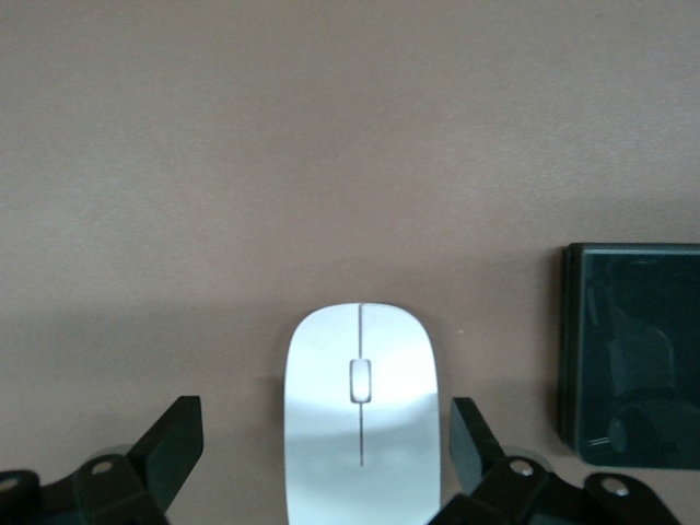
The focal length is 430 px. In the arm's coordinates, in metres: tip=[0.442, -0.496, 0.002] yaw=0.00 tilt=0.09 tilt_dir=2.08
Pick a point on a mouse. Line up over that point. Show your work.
Mouse: pixel (361, 405)
Where the gripper would land: (326, 427)
Offset right in the image ~ 0.014 m
Offset up in the image ~ 0.013 m
Image right, in the arm's axes = (cos(yaw), sin(yaw)) = (cos(0.00), sin(0.00)) = (1.000, 0.000)
Image up, in the arm's axes = (-sin(yaw), cos(yaw)) = (0.000, 1.000)
Move = offset right * image right + offset up * image up = 0.014 * (1.000, 0.000) + 0.013 * (0.000, 1.000) = (0.014, 0.013) m
New position = tip + move = (0.442, -0.496) + (0.014, 0.013) = (0.456, -0.483) m
Length of the move = sqrt(0.014**2 + 0.013**2) = 0.019 m
Lined up already (within 0.02 m)? 0.019 < 0.02, so yes
